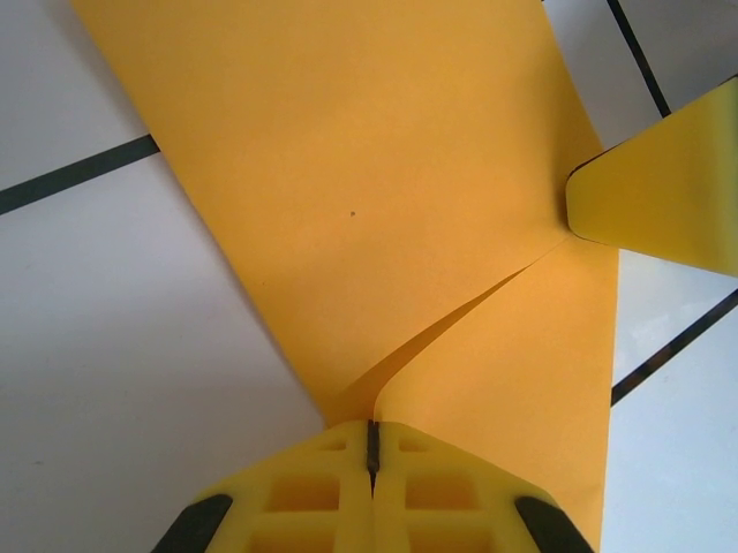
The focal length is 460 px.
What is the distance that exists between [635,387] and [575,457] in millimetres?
26

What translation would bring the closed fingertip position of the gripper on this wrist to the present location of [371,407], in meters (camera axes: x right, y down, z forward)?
(0.000, -0.008, 0.001)

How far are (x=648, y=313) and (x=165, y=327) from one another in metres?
0.12

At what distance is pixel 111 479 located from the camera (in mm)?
82

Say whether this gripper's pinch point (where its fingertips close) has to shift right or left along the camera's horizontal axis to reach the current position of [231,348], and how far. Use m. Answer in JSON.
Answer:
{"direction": "left", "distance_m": 0.028}

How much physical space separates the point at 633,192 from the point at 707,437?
0.253 ft

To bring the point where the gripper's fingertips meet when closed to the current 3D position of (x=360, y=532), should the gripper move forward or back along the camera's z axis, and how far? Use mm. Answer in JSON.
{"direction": "back", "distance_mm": 38}

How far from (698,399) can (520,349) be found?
0.194ft

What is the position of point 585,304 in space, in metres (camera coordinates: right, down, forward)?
(0.053, 0.006, 0.111)

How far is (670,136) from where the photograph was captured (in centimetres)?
8.3

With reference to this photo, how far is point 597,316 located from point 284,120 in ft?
0.28

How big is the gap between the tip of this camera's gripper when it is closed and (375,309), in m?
0.03

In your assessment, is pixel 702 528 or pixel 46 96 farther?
pixel 702 528

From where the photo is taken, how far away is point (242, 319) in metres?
0.09

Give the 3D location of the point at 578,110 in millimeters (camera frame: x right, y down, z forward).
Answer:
(54, -44, 117)

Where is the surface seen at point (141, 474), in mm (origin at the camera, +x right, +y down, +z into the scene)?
(-42, 36, 83)

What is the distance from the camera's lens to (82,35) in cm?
8.7

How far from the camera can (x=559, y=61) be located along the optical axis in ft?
0.38

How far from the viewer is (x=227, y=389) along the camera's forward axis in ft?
0.29

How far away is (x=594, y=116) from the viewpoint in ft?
0.40

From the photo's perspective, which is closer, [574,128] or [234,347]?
[234,347]

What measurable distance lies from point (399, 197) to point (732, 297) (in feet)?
0.34

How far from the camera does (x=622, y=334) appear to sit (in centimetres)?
11.7

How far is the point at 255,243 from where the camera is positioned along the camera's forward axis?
0.297 ft

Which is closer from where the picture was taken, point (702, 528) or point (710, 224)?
point (710, 224)
